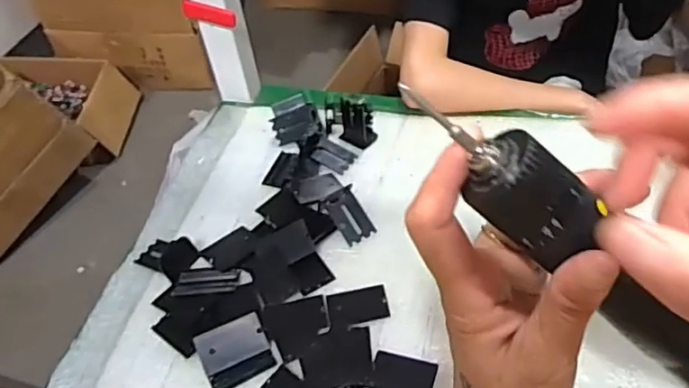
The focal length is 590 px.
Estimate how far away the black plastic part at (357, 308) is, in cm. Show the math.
Edges: (327, 313), (387, 300)
Actual span ~ 5.7 cm
Span in pixels = sqrt((387 - 327)**2 + (313 - 300)**2) = 61 px
Distance from the camera = focal length * actual span / span in pixels = 590 * 5.7 / 61 = 55.1 cm
